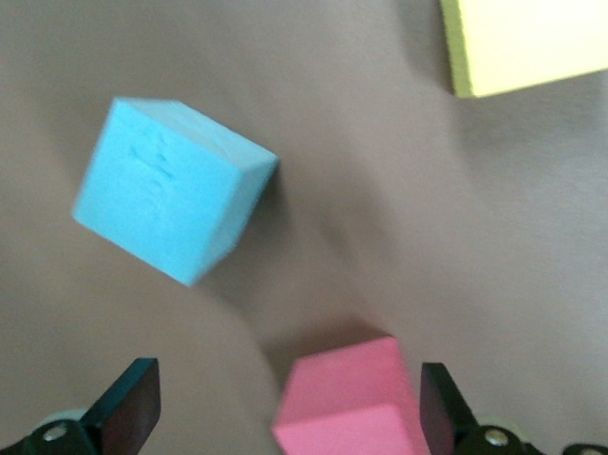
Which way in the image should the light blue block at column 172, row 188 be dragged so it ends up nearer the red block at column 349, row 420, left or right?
right
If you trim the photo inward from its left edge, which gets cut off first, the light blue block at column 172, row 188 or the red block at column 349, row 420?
the light blue block
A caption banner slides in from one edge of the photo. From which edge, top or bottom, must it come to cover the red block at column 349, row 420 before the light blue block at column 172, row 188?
bottom
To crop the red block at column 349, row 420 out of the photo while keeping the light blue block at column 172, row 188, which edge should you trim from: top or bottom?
bottom
